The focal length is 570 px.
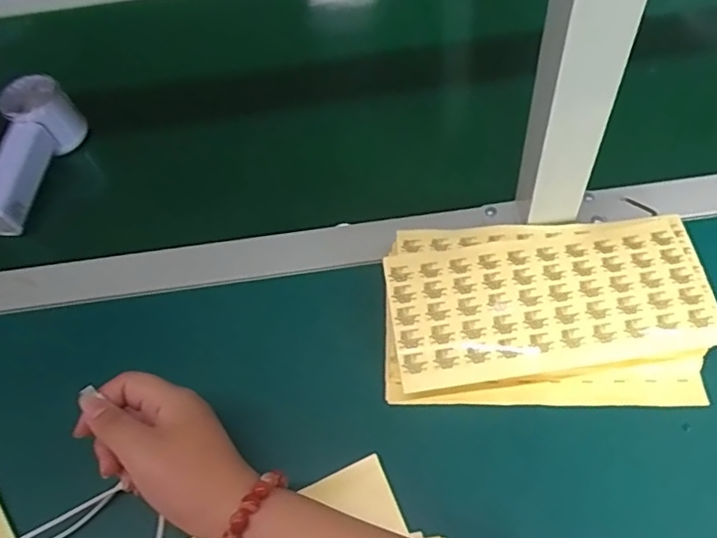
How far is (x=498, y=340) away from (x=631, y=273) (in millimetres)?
109

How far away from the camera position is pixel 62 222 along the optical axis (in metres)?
0.621

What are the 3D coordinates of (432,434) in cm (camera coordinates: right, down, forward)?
(5.2, 11.4, 39.2)

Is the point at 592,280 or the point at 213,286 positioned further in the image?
the point at 213,286

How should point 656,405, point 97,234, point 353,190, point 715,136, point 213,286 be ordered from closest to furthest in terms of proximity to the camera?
point 656,405, point 213,286, point 97,234, point 353,190, point 715,136

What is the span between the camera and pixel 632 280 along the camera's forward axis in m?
0.397

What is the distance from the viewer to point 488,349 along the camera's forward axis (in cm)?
38.9

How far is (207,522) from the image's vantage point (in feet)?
1.033

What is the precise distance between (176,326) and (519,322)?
278mm

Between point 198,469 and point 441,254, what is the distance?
22.1cm

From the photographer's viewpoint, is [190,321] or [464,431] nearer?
[464,431]

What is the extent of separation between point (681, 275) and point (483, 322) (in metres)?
0.146

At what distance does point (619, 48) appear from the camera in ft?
1.034

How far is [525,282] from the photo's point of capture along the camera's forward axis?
40.7 centimetres

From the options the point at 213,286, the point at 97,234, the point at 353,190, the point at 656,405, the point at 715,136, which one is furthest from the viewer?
the point at 715,136

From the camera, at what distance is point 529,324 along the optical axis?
39.1 centimetres

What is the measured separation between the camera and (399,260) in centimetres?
42.7

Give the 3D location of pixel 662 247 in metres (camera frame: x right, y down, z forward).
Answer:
(0.224, -0.016, 0.410)

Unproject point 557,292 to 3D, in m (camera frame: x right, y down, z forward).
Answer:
(0.142, 0.017, 0.400)

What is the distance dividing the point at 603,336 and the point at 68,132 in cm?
51.4

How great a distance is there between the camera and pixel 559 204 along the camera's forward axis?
1.406ft

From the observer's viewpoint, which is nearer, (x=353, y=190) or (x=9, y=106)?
(x=9, y=106)

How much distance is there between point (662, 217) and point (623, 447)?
7.03 inches
